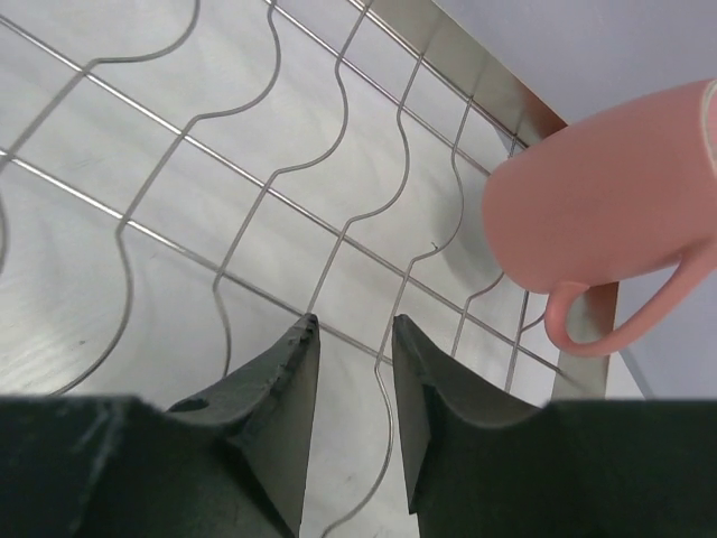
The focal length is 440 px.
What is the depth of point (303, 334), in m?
0.120
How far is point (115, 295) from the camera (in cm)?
14.6
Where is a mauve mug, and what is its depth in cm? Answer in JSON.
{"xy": [608, 201], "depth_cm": 17.8}
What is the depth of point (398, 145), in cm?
21.9
